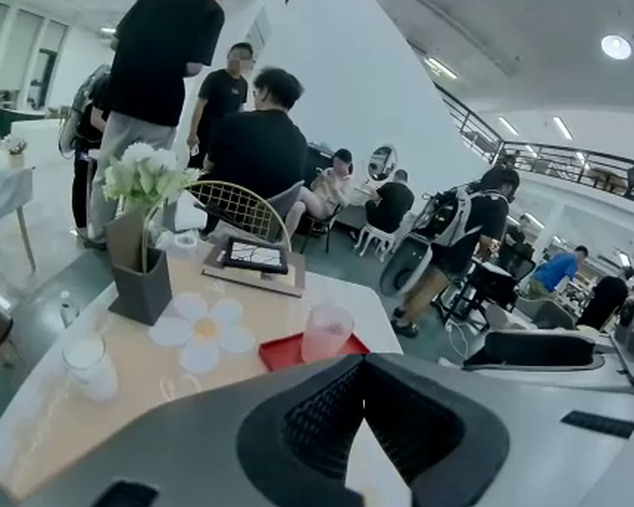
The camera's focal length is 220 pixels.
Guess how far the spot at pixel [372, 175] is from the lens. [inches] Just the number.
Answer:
125.4
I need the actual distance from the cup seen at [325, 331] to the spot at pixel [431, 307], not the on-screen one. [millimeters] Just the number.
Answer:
2209
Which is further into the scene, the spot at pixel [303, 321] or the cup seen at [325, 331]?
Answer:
spot at pixel [303, 321]
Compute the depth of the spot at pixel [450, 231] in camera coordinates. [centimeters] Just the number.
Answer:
126.6
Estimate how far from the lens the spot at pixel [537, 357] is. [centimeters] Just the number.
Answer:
12.1
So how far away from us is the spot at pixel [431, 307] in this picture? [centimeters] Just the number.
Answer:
213.5
